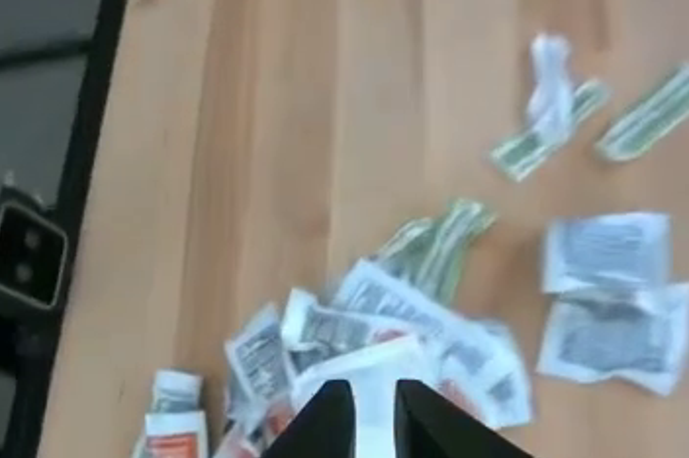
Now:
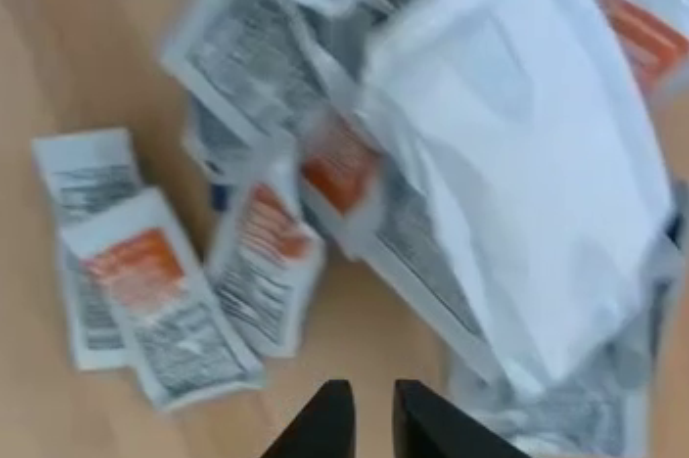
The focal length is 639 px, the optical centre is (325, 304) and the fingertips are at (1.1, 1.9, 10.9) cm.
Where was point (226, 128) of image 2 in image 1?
[242, 389]
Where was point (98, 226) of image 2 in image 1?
[166, 420]
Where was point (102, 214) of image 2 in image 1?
[171, 415]
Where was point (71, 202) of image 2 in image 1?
[160, 406]
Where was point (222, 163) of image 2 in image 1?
[235, 407]
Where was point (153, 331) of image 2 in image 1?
out of view
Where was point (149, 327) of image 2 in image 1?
out of view
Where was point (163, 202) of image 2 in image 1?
[203, 420]
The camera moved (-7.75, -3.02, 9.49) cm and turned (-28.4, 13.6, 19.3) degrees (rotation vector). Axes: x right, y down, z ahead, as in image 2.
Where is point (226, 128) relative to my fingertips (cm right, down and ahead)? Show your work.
In image 1: (242, 389)
Lens distortion: small
With the camera's turn undone = (242, 389) rotated by (28.4, -13.6, -19.3) degrees = (51, 116)
Disparity in x = 51 - 226 = -175 px
Pixels from centre = 51 - 325 = -274 px
Depth = (focal length * move right - pixels from centre * move ahead) / disparity = (639 * (-7.75) - (-274) * 9.49) / (-175) = (-4952.25 - (-2600.26)) / (-175) = -2351.99 / (-175) = 13.4 cm
Right of the camera = (x - centre x) * depth / focal length = (226 - 325) * 13.4 / 639 = -2.1 cm
Down from the camera = (y - centre y) * depth / focal length = (128 - 304) * 13.4 / 639 = -3.7 cm
From the fingertips = (right, down, depth) - fingertips = (-2.1, -3.7, 13.4) - (1.1, 1.9, 10.9) = (-3.2, -5.6, 2.5) cm
Between the fingers? no
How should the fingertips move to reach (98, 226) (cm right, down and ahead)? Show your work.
In image 1: (166, 420)
Lens distortion: small
With the camera's turn undone = (166, 420) rotated by (28.4, -13.6, -19.3) degrees = (-15, 177)
Disparity in x = -15 - 98 = -113 px
Pixels from centre = -15 - 325 = -340 px
Depth = (focal length * move right - pixels from centre * move ahead) / disparity = (639 * (-7.75) - (-340) * 9.49) / (-113) = (-4952.25 - (-3226.6)) / (-113) = -1725.65 / (-113) = 15.3 cm
Right of the camera = (x - centre x) * depth / focal length = (98 - 325) * 15.3 / 639 = -5.4 cm
Down from the camera = (y - centre y) * depth / focal length = (226 - 304) * 15.3 / 639 = -1.9 cm
From the fingertips = (right, down, depth) - fingertips = (-5.4, -1.9, 15.3) - (1.1, 1.9, 10.9) = (-6.5, -3.8, 4.4) cm
Between the fingers? no
